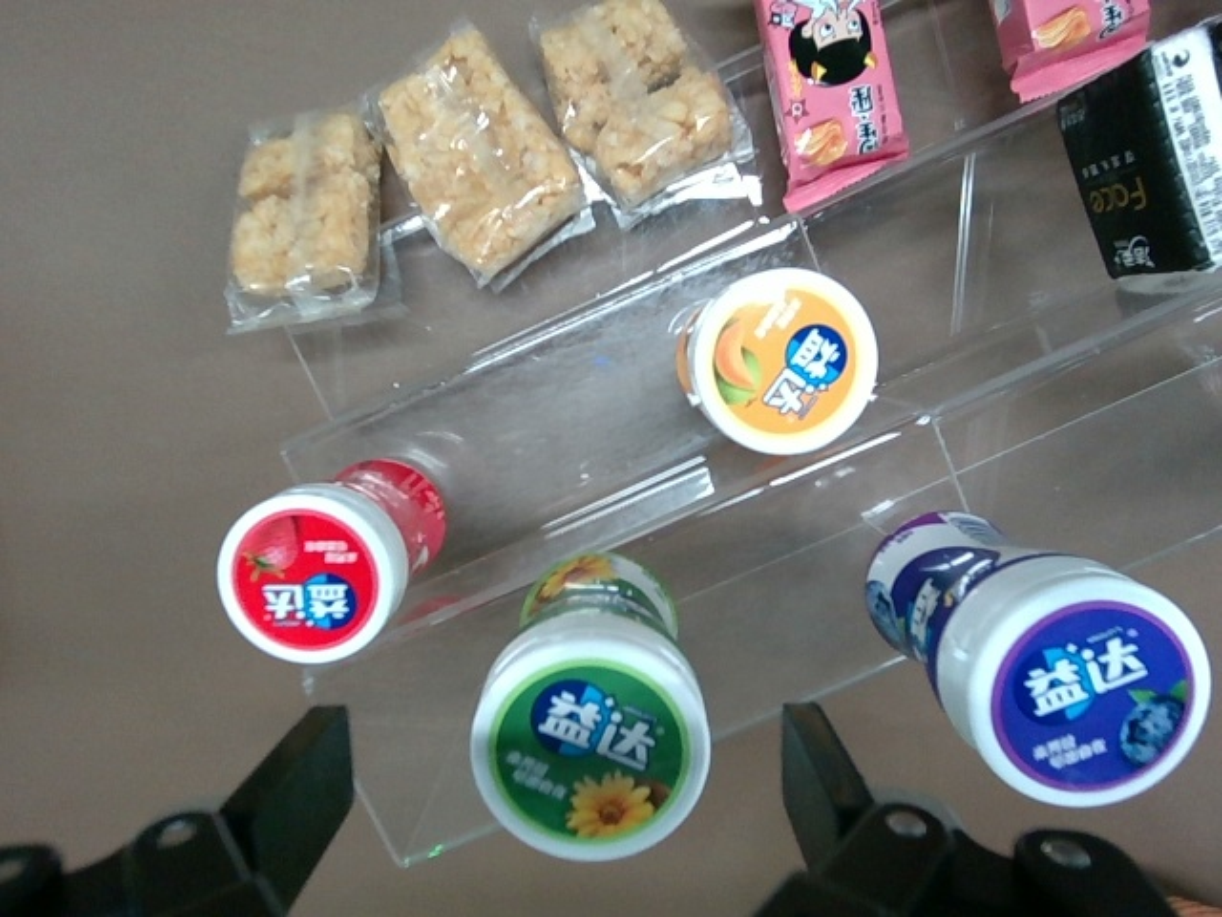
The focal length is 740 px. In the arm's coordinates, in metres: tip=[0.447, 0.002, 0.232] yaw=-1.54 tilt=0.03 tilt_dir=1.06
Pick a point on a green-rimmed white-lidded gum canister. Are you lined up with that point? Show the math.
Green-rimmed white-lidded gum canister: at (589, 734)
Spot straight below the gripper: (577, 692)
Error right in the image: about 0.003 m
Error up in the image: about -0.010 m
Image right, in the arm's axes = (cos(yaw), sin(yaw)) = (cos(-1.54), sin(-1.54)) = (0.031, -1.000)
Image up, in the arm's axes = (-sin(yaw), cos(yaw)) = (1.000, 0.031)
Move = error right * image right + error up * image up = 0.003 * (0.031, -1.000) + (-0.010) * (1.000, 0.031) = (-0.010, -0.003) m
Target = tip + move = (0.447, 0.002) + (-0.010, -0.003) = (0.437, -0.001) m
Length of the move = sqrt((-0.010)^2 + (-0.003)^2) = 0.010 m
Lined up (within 0.02 m)? 0.010 < 0.02, so yes
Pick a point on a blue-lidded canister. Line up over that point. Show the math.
Blue-lidded canister: at (1060, 669)
Spot straight below the gripper: (577, 692)
Error right in the image: about 0.108 m
Error up in the image: about 0.004 m
Image right, in the arm's axes = (cos(yaw), sin(yaw)) = (cos(-1.54), sin(-1.54)) = (0.031, -1.000)
Image up, in the arm's axes = (-sin(yaw), cos(yaw)) = (1.000, 0.031)
Move = error right * image right + error up * image up = 0.108 * (0.031, -1.000) + 0.004 * (1.000, 0.031) = (0.007, -0.108) m
Target = tip + move = (0.447, 0.002) + (0.007, -0.108) = (0.454, -0.106) m
Length of the move = sqrt(0.007^2 + (-0.108)^2) = 0.108 m
Already lined up (within 0.02 m)? 0.108 >= 0.02, so no
